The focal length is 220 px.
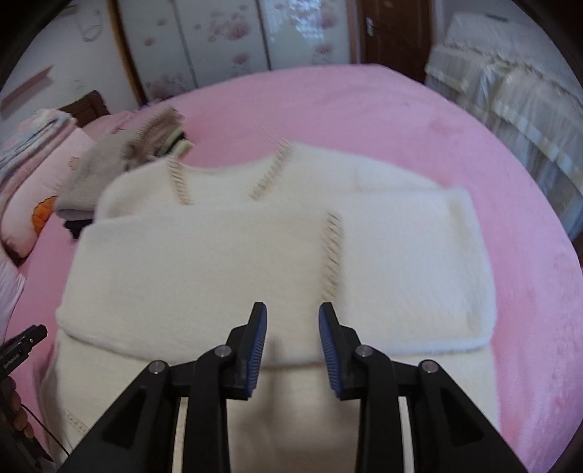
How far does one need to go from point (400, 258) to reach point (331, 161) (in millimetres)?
163

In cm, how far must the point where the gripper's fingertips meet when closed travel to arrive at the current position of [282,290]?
6.1

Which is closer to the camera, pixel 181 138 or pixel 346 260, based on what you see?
pixel 346 260

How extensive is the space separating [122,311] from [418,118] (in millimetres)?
634

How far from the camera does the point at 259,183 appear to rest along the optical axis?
285 mm

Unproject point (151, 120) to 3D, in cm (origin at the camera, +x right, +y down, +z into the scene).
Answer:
(-28.3, -25.9, 32.4)

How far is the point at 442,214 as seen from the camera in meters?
0.213

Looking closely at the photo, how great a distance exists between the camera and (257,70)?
4.796 feet

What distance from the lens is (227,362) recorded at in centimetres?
7.3

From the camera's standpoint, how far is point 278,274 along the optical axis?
0.654 ft

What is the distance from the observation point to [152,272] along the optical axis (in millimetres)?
209

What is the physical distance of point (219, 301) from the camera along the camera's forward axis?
186 mm

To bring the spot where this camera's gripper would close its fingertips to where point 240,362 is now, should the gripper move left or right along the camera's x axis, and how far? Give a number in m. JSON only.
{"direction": "left", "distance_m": 0.021}

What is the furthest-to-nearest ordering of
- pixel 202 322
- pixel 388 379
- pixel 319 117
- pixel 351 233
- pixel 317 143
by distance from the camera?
pixel 319 117 → pixel 317 143 → pixel 351 233 → pixel 202 322 → pixel 388 379

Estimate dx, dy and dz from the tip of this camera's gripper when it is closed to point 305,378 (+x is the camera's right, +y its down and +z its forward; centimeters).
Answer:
(0.9, 5.8, 1.4)

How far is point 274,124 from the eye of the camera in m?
0.428

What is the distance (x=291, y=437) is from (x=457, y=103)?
5.337 feet

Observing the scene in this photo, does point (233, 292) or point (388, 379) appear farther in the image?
point (233, 292)

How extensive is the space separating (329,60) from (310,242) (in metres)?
1.993

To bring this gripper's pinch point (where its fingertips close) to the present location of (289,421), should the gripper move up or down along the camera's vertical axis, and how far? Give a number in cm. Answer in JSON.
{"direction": "down", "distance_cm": 8.6}

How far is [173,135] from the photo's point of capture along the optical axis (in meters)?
0.401

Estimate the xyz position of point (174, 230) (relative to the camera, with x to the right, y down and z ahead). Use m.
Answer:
(-0.141, -0.023, 0.241)

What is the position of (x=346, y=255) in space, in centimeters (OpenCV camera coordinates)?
(5.0, 0.5, 20.1)

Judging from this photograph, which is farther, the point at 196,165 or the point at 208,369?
the point at 196,165

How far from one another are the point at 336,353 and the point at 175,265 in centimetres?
19.3

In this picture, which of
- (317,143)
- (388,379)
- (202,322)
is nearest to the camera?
(388,379)

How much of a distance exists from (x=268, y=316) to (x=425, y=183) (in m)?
0.252
